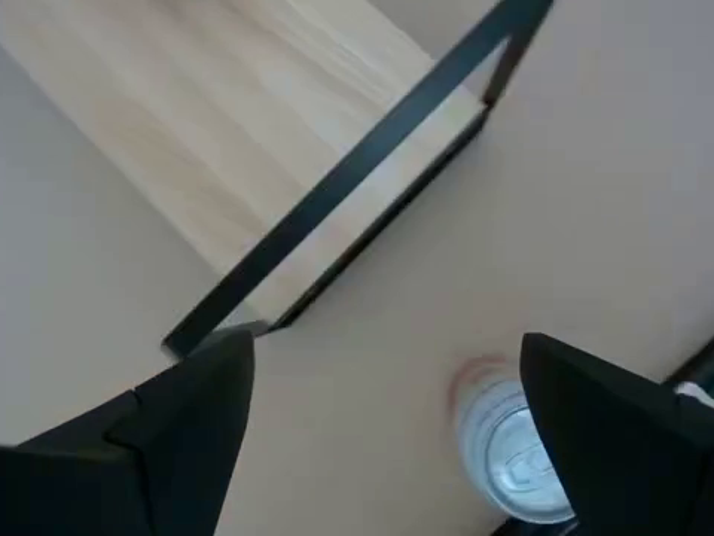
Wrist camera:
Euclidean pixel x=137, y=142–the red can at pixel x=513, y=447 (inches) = 10.9
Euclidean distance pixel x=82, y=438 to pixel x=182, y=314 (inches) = 11.5
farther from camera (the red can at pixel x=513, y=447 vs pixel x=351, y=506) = pixel x=351, y=506
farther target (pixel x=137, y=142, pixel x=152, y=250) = pixel x=152, y=250
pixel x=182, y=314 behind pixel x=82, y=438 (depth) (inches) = 11.0
